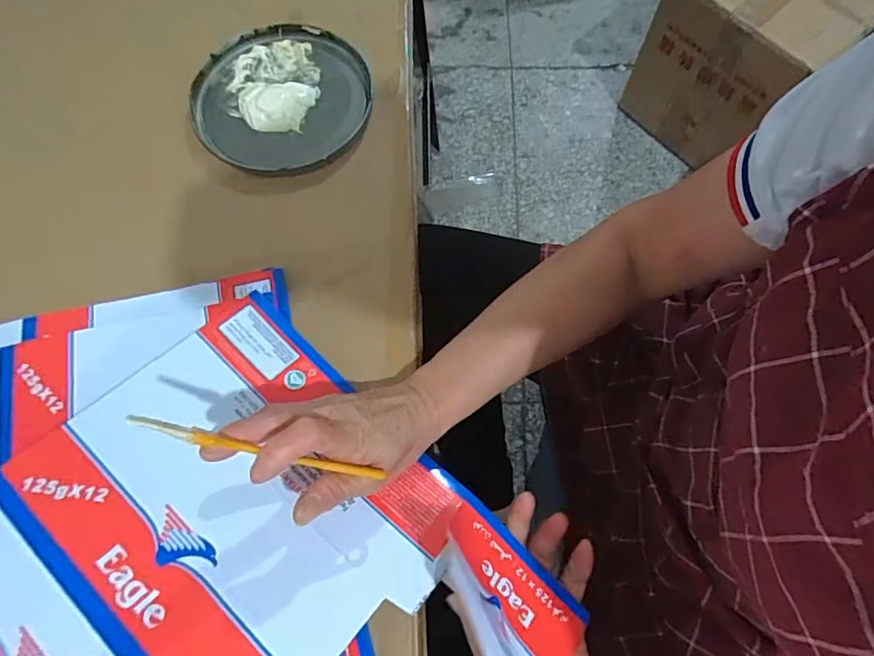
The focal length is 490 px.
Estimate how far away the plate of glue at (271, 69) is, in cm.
47.7
